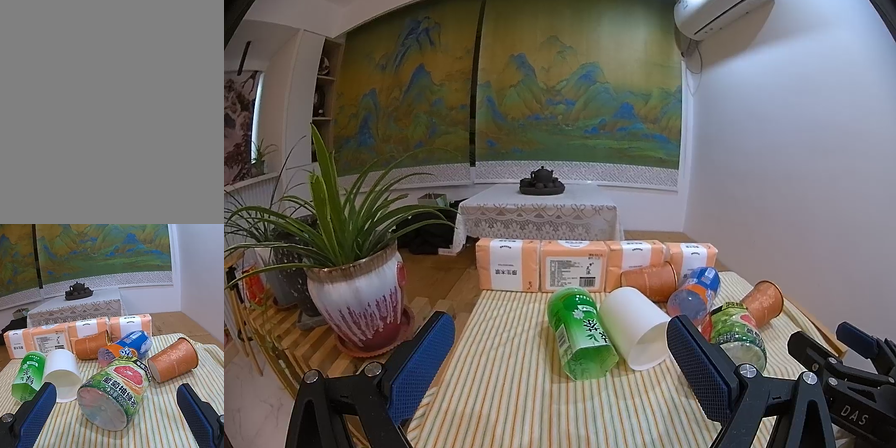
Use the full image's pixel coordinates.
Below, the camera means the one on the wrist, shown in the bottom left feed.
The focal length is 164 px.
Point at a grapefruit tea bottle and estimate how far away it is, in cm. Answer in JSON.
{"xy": [115, 393], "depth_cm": 18.5}
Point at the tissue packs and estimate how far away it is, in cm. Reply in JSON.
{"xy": [89, 328], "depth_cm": 42.9}
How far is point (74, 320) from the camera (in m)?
1.116
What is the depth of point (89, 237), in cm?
146.8
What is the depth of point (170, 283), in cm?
168.3
